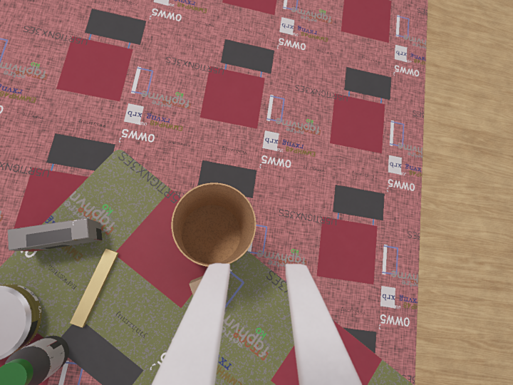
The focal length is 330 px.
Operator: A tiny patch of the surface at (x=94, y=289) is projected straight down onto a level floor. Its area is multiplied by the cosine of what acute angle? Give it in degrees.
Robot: 0°.
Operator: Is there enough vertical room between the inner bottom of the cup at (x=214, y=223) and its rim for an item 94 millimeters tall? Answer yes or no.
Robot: Yes.
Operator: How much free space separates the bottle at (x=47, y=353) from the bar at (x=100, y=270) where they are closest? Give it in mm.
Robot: 22 millimeters.
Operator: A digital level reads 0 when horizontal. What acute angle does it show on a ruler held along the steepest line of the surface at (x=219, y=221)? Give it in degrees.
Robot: 0°.
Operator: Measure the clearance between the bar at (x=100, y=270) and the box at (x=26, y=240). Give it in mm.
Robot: 14 millimeters.
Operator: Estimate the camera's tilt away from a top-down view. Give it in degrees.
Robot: 15°.
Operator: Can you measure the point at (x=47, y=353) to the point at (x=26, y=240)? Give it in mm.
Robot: 129 millimeters.
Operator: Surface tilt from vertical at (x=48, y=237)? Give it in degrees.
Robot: 90°.
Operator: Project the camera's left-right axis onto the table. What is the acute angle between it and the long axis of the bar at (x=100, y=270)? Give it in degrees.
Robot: 69°.
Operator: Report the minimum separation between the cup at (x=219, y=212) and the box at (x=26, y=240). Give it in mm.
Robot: 104 millimeters.
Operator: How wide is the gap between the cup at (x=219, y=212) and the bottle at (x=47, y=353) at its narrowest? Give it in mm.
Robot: 183 millimeters.
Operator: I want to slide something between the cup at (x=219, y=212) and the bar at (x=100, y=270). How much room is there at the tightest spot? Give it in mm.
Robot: 84 millimeters.
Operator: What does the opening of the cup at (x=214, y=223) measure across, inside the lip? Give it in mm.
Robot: 84 millimeters.
